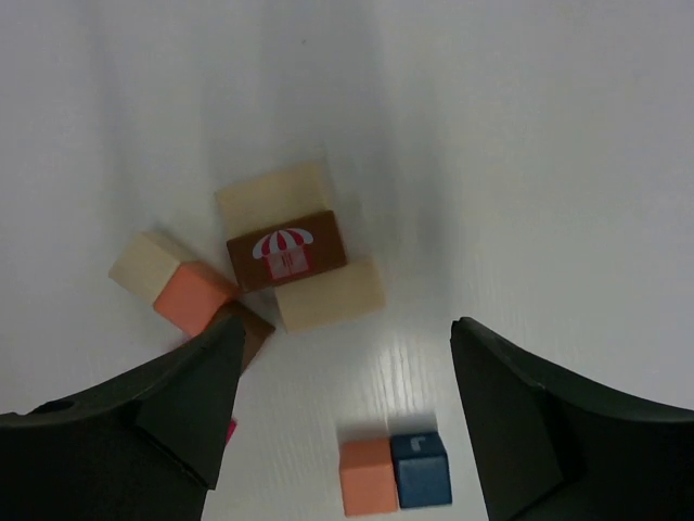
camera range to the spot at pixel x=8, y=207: 25.7 cm
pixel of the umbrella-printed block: x=286, y=251
